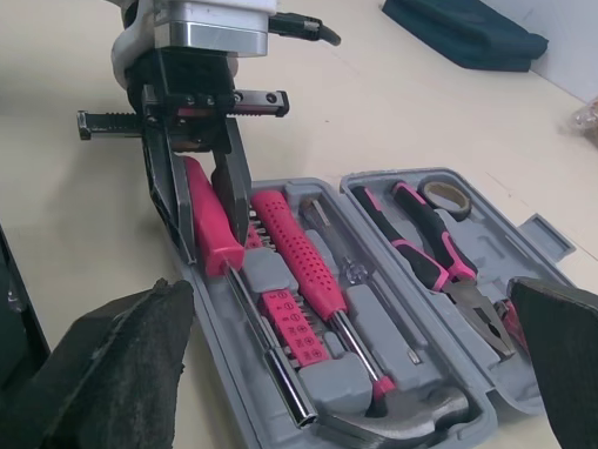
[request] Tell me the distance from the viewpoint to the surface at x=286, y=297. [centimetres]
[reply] The depth is 23.8 centimetres.
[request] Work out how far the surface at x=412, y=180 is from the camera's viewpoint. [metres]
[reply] 0.357 metres.
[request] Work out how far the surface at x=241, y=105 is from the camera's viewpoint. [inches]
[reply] The depth is 9.4 inches.
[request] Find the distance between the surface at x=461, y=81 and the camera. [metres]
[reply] Its depth is about 0.617 metres.
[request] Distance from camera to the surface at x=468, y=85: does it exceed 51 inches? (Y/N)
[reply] N
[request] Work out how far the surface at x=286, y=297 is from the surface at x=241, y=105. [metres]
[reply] Best guess: 0.100 metres.
